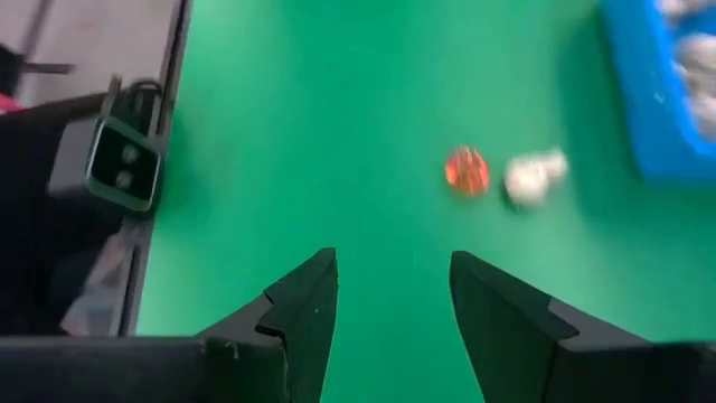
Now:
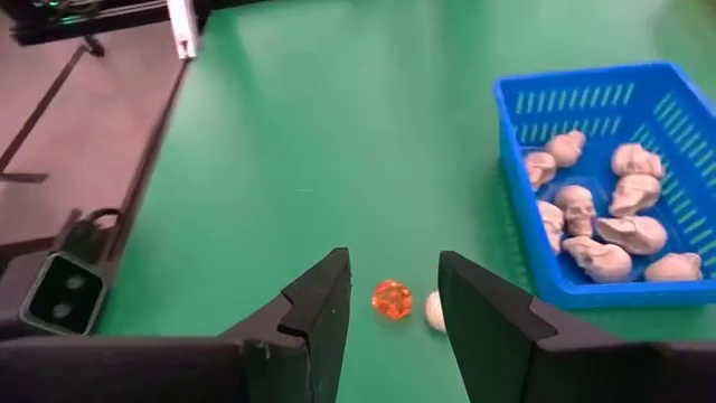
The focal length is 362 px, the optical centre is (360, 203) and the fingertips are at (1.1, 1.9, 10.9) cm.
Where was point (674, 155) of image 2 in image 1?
out of view
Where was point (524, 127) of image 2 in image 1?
out of view
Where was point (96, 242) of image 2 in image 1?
[141, 115]
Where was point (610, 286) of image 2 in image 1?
out of view
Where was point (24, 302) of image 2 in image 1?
[87, 171]
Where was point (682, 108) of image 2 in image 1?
out of view
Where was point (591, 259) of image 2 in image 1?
out of view
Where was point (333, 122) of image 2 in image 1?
out of view
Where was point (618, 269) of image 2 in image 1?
out of view
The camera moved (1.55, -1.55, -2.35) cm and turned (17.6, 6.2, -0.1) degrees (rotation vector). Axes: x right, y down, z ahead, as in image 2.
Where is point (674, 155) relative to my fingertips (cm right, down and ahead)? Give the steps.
Same point in image 1: out of view, so can't triangulate
Depth ~ 21.8 cm
Right of the camera ~ 19.1 cm
Down from the camera ~ -2.9 cm
Offset = (right, down, depth) - fingertips = (19.1, -2.9, 21.8) - (1.1, 1.9, 10.9) = (18.0, -4.8, 10.9) cm
Would closing now pinch that exact spot? no
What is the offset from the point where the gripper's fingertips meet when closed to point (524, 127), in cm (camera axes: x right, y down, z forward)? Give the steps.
Same point in image 1: out of view, so can't triangulate
Depth ~ 25.4 cm
Right of the camera = (x - centre x) * depth / focal length = (524 - 360) * 25.4 / 362 = 11.5 cm
Down from the camera = (y - centre y) * depth / focal length = (127 - 203) * 25.4 / 362 = -5.3 cm
Offset = (right, down, depth) - fingertips = (11.5, -5.3, 25.4) - (1.1, 1.9, 10.9) = (10.4, -7.2, 14.5) cm
Would closing now pinch that exact spot? no
